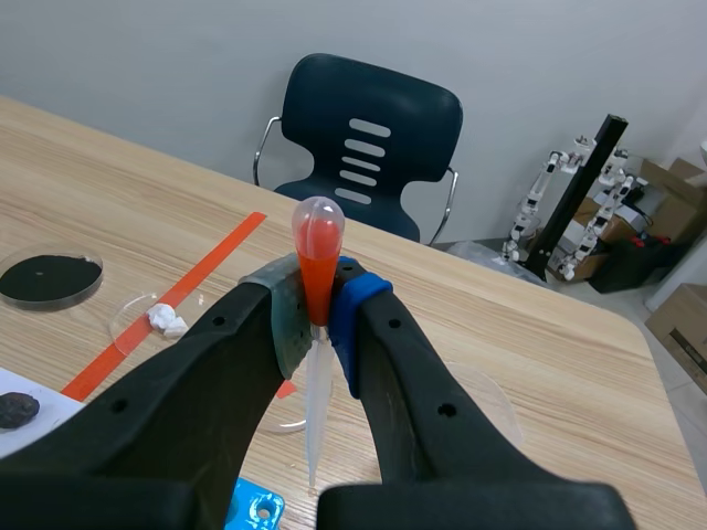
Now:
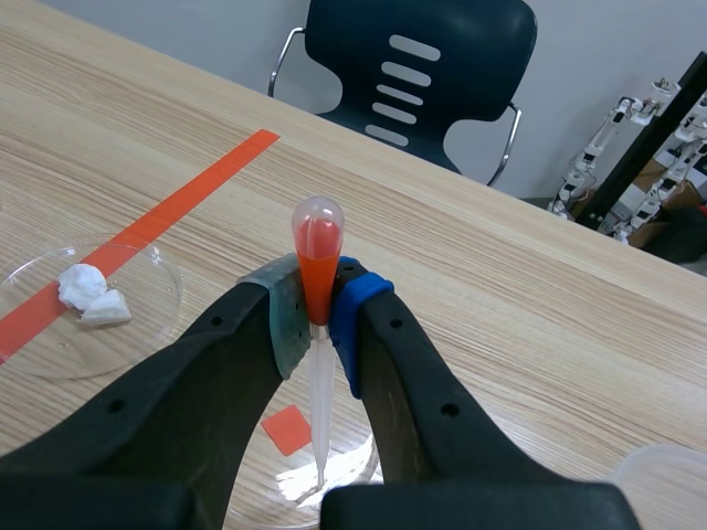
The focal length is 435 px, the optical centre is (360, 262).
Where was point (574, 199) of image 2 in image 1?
[526, 237]
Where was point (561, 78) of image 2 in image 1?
[499, 139]
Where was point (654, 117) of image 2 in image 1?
[580, 167]
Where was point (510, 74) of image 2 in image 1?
[446, 146]
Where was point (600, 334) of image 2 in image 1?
[479, 332]
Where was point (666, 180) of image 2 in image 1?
[599, 218]
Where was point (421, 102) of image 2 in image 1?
[379, 168]
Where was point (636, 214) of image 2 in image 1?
[579, 248]
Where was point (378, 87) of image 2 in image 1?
[343, 159]
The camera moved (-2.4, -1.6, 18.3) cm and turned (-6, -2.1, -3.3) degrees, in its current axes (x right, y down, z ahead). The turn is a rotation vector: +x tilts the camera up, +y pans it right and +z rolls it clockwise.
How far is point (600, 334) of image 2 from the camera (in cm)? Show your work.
In image 1: (479, 332)
Lens distortion: small
With the camera's turn undone = (479, 332) rotated by (6, 2.1, 3.3) degrees = (492, 294)
Shift in x = 492 - 600 = -108 px
Pixels from centre = 492 - 360 = 132 px
Depth = (focal length * move right - pixels from centre * move ahead) / shift = (435 * (-2.4) - 132 * 18.3) / (-108) = (-1044 - 2415.6) / (-108) = -3459.6 / (-108) = 32.0 cm
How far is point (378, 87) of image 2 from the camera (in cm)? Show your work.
In image 1: (343, 159)
Lens distortion: small
With the camera's turn undone = (343, 159) rotated by (6, 2.1, 3.3) degrees = (366, 109)
Shift in y = 109 - 87 = 22 px
Pixels from centre = 109 - 262 = -153 px
Depth = (focal length * move down - pixels from centre * move ahead) / shift = (435 * (-1.6) - (-153) * 18.3) / 22 = (-696 - (-2799.9)) / 22 = 2103.9 / 22 = 95.6 cm
